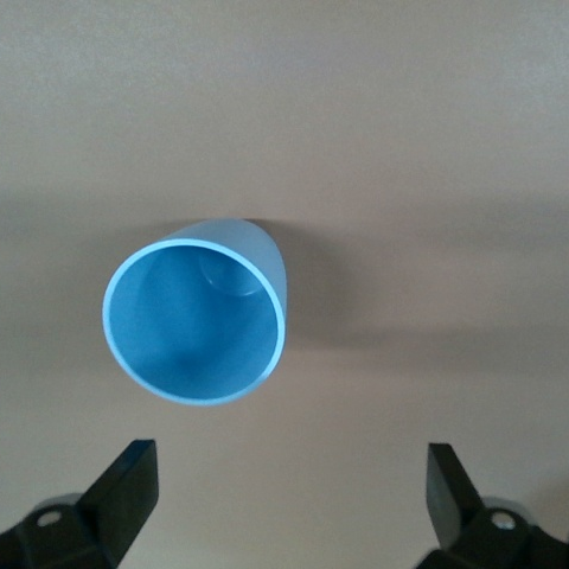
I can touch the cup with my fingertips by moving 6.6 cm to the left, 3.7 cm up and 11.7 cm forward.
